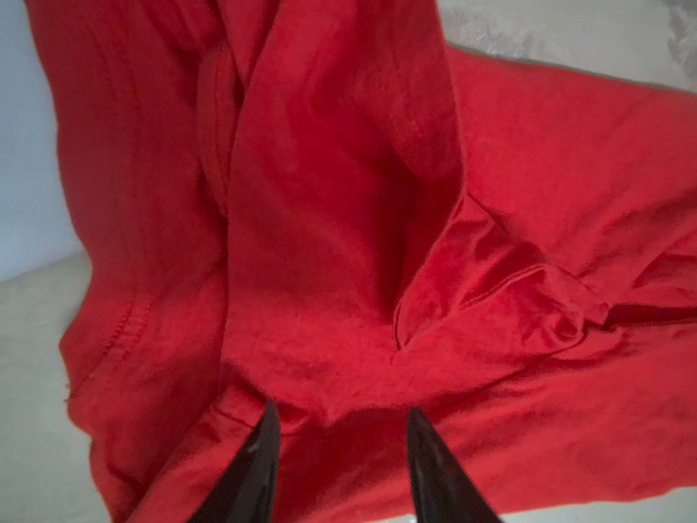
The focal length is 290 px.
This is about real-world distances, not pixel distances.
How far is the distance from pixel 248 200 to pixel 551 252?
0.542 ft

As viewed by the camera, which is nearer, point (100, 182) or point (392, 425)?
point (100, 182)

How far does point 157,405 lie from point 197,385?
0.065 ft

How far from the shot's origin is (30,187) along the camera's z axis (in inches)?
4.15

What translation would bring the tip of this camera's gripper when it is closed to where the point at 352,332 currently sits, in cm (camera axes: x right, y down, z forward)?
(0.4, -1.5, 5.1)

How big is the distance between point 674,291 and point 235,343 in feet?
0.842

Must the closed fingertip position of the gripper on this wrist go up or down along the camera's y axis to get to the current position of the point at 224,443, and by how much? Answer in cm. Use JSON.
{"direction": "down", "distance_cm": 3.2}

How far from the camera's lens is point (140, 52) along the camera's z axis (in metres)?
0.109

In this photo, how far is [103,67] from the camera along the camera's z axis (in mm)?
105

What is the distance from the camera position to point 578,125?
0.537ft

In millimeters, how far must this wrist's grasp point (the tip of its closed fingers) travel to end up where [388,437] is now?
81

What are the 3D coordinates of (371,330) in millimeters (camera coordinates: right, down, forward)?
(11, 32, 148)

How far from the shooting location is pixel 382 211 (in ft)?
0.463

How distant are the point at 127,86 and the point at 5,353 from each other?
127mm

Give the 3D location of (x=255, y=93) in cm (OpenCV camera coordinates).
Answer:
(-3.8, -6.3, 11.5)

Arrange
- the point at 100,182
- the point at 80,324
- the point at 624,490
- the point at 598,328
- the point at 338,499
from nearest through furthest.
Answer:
the point at 100,182, the point at 80,324, the point at 338,499, the point at 598,328, the point at 624,490

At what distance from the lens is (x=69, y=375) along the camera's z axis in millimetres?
133

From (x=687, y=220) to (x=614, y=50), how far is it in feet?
0.335

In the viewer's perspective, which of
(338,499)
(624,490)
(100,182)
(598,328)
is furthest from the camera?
(624,490)

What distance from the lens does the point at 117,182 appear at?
11.4 centimetres

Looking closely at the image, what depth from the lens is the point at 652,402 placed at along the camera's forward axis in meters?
0.194

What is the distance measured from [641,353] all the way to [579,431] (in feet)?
0.189

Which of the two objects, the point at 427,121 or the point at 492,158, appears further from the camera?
the point at 492,158

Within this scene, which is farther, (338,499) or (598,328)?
(598,328)

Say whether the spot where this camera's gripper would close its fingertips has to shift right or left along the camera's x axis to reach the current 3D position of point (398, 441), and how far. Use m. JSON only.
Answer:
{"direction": "right", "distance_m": 0.030}

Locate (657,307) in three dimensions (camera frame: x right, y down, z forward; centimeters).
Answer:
(19.0, 2.6, 18.5)

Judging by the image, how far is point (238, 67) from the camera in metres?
0.113
